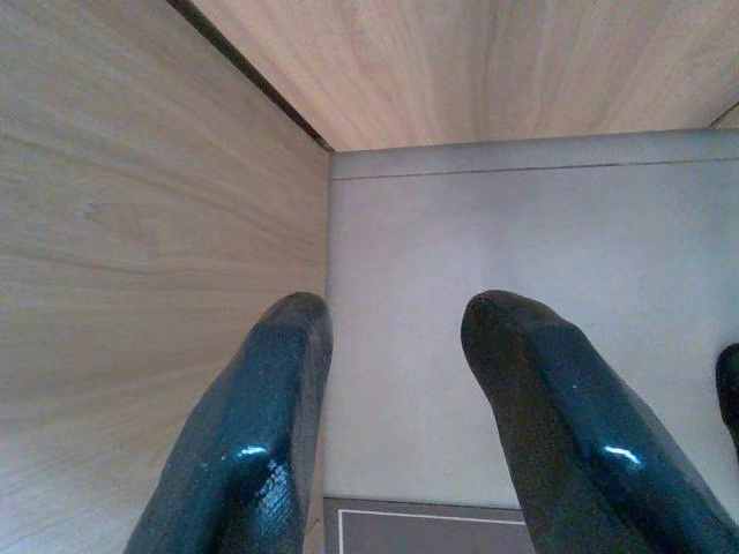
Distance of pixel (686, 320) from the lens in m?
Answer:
0.617
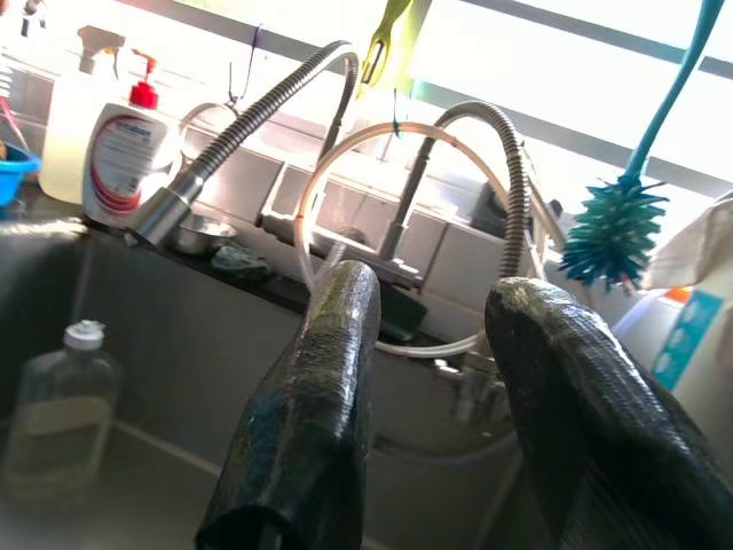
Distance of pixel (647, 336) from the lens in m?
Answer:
0.454
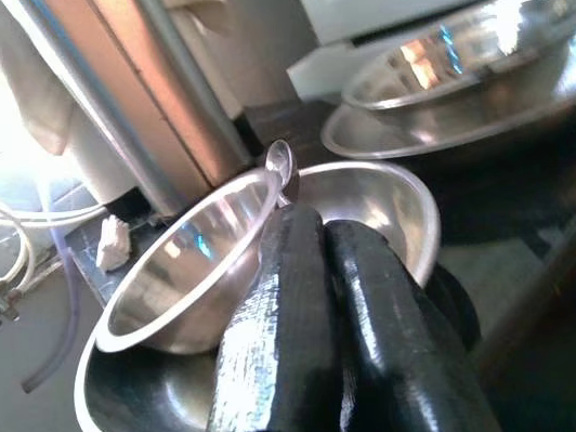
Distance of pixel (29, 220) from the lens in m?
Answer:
0.487
